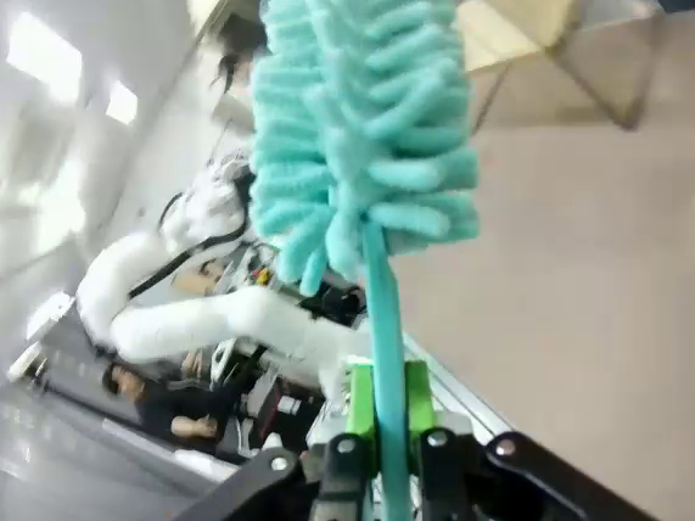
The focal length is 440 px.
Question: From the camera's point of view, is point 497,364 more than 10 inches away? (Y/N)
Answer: Y

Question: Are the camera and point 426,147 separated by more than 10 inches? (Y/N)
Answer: N

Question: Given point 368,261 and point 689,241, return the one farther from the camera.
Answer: Point 689,241

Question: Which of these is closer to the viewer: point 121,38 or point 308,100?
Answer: Point 308,100

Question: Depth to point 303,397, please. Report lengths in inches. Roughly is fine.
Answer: 88 inches

